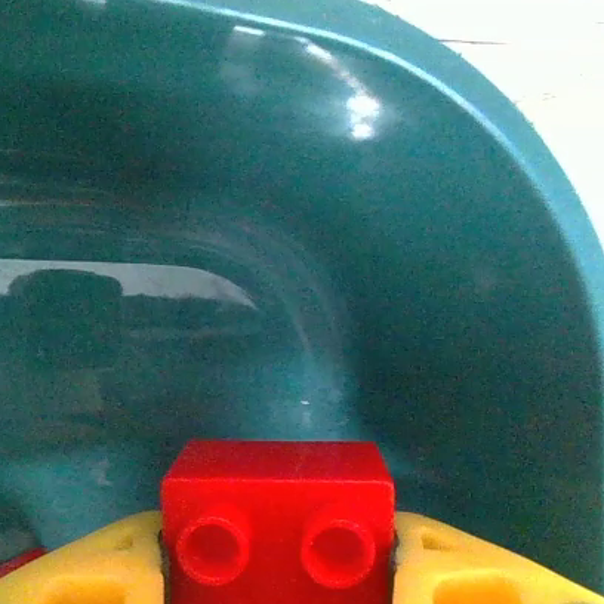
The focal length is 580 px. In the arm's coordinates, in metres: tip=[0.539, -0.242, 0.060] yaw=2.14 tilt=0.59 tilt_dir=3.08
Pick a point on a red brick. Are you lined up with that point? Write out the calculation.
Red brick: pixel (277, 535)
Spot straight below the gripper: (276, 546)
Error right in the picture ≈ -0.005 m
Error up in the picture ≈ 0.007 m
Picture right, in the arm's axes = (cos(yaw), sin(yaw)) = (cos(2.14), sin(2.14)) = (-0.539, 0.842)
Picture up, in the arm's axes = (-sin(yaw), cos(yaw)) = (-0.842, -0.539)
Move = error right × picture right + error up × picture up = -0.005 × (-0.539, 0.842) + 0.007 × (-0.842, -0.539) = (-0.003, -0.008) m
Target = tip + move = (0.539, -0.242) + (-0.003, -0.008) = (0.536, -0.250) m
Distance to move = √((-0.003)² + (-0.008)²) = 0.009 m
Lined up (within 0.02 m)? 0.009 < 0.02, so yes
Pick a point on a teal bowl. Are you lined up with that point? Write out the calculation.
Teal bowl: pixel (274, 233)
Spot straight below the gripper: (276, 546)
Error right in the picture ≈ 0.008 m
Error up in the picture ≈ 0.055 m
Picture right, in the arm's axes = (cos(yaw), sin(yaw)) = (cos(2.14), sin(2.14)) = (-0.539, 0.842)
Picture up, in the arm's axes = (-sin(yaw), cos(yaw)) = (-0.842, -0.539)
Move = error right × picture right + error up × picture up = 0.008 × (-0.539, 0.842) + 0.055 × (-0.842, -0.539) = (-0.051, -0.023) m
Target = tip + move = (0.539, -0.242) + (-0.051, -0.023) = (0.488, -0.265) m
Distance to move = √((-0.051)² + (-0.023)²) = 0.056 m
Lined up (within 0.02 m)? 0.056 ≥ 0.02, so no
